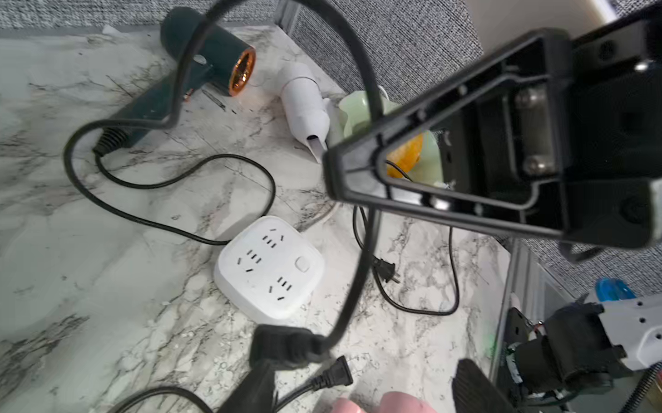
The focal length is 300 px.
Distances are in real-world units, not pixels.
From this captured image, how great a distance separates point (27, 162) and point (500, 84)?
0.401 meters

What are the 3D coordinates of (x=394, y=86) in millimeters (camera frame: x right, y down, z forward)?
(145, -249, 663)

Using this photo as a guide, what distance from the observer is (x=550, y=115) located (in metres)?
0.085

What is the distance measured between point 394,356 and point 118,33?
21.76 inches

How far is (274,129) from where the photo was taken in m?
0.489

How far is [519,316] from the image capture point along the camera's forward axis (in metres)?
0.489

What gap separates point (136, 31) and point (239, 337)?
442 millimetres

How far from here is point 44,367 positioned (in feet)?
0.793

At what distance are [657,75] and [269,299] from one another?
0.300 m

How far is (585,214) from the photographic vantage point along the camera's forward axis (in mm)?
84

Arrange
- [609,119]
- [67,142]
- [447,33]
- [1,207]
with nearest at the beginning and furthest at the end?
[609,119] < [1,207] < [67,142] < [447,33]

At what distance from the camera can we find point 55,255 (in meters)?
0.282

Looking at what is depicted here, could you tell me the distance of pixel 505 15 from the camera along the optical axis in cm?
10.8

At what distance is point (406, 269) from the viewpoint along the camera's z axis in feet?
1.476

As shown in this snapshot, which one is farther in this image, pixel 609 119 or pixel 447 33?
pixel 447 33

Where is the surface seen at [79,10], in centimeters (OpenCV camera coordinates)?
(-33.9, -25.0, 44.5)

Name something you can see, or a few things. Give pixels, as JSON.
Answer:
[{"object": "dark green copper-ringed blow dryer", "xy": [206, 50]}]

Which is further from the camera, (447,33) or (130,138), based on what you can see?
(447,33)
